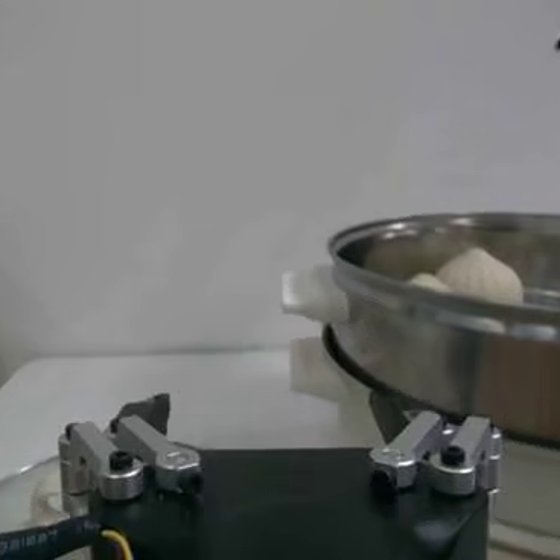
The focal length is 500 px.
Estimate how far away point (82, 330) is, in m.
0.733
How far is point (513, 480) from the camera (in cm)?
26.5
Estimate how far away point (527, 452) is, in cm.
25.2
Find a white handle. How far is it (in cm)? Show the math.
Location: (312, 299)
Edges: (282, 293), (343, 293)
Span in pixels = 343 - 282 = 61 px
Actual span ≈ 4.3 cm
Distance = focal length * actual span / span in pixels = 500 * 4.3 / 61 = 35.2 cm
